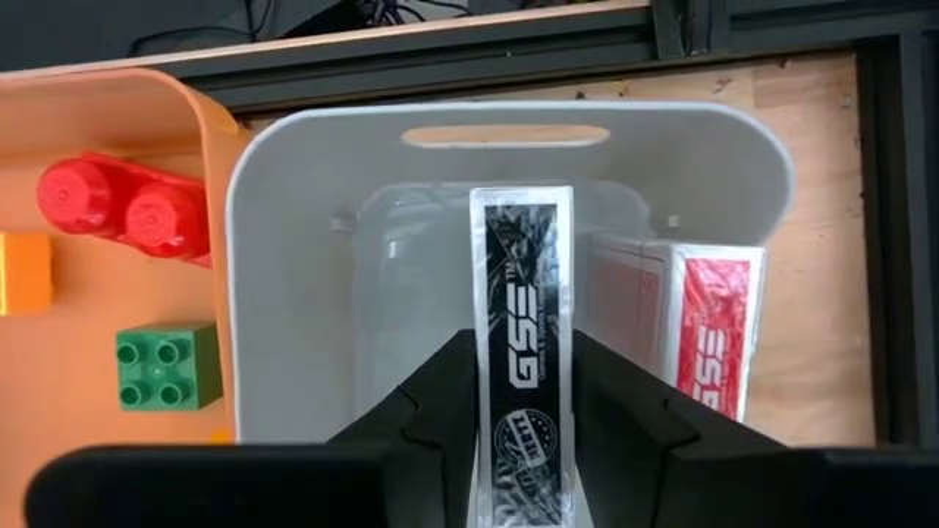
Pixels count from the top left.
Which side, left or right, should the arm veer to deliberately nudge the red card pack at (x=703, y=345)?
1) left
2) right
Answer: 2
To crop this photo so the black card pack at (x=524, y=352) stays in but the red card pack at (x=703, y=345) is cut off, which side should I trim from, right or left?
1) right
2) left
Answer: 1
